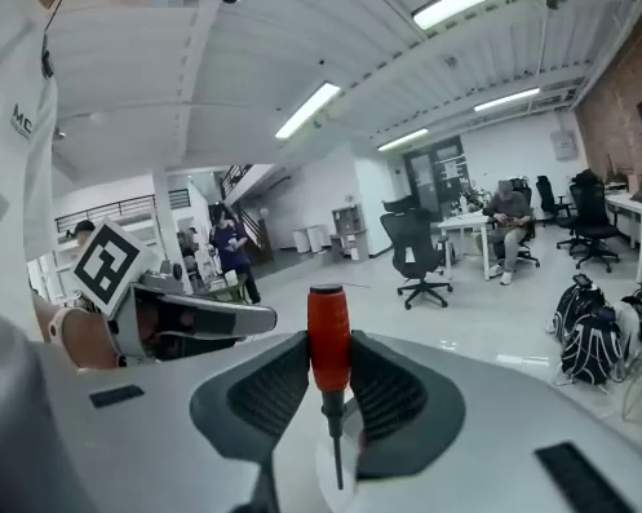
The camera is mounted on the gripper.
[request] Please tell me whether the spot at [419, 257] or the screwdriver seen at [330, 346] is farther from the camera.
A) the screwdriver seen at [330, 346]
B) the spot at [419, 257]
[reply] B
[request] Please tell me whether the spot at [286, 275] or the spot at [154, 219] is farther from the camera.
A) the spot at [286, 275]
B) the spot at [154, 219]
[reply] A
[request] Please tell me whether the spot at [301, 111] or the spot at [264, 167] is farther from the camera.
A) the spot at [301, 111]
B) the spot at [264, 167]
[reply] B
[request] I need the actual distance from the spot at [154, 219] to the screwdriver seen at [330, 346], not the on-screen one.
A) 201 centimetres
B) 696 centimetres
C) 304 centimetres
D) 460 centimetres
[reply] C
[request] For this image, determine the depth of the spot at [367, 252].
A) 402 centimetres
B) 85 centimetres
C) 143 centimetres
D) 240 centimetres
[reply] A
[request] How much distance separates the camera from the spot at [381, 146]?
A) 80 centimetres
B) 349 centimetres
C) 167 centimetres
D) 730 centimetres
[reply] B
